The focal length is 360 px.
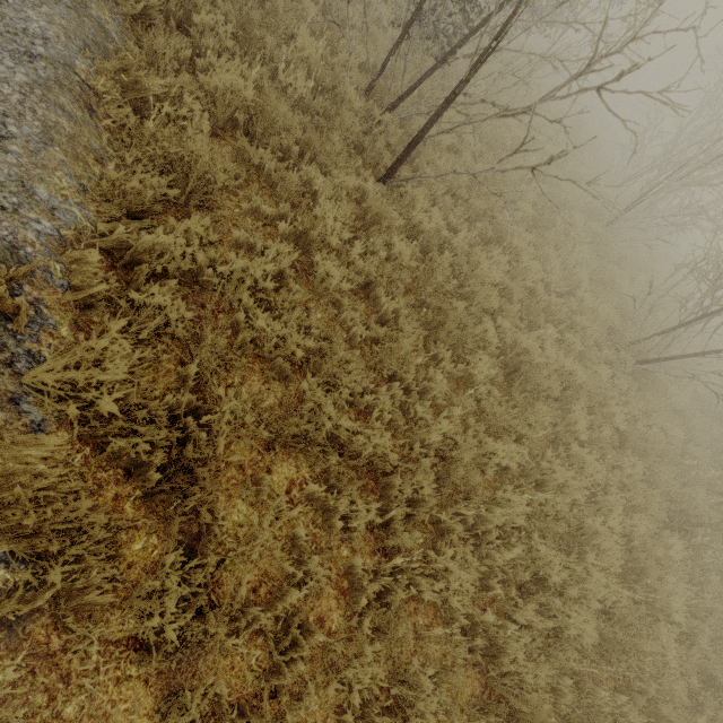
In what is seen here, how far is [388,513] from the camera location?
11.6 feet

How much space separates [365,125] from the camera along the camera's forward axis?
5902 millimetres

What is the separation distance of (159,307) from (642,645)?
6.38 meters

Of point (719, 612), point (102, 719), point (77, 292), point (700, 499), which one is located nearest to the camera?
point (102, 719)

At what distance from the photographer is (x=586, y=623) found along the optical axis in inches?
167

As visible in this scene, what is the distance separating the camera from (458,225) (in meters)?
6.71

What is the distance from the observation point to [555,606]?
402 cm

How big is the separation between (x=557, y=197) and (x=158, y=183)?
11.5m

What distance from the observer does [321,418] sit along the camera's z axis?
3.17m

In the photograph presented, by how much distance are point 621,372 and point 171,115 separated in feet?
32.6

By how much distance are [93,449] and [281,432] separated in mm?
1267

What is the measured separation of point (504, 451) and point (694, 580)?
561 centimetres

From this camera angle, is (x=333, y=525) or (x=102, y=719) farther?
(x=333, y=525)

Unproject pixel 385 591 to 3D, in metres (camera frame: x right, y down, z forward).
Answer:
(0.22, 2.09, 3.28)

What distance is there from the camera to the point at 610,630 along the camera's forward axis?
4395mm

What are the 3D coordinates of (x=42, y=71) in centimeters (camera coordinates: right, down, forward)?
(-258, -234, 292)

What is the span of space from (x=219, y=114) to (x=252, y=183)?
2.82 ft

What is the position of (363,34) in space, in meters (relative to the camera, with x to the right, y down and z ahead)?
(0.04, -7.15, 7.90)

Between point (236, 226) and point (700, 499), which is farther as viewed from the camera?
point (700, 499)

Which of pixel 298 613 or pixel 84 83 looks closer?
pixel 298 613

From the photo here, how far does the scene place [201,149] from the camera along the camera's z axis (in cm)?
332

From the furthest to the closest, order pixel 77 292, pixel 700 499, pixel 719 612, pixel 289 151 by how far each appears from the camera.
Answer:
pixel 700 499
pixel 719 612
pixel 289 151
pixel 77 292

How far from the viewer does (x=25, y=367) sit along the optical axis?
2229mm
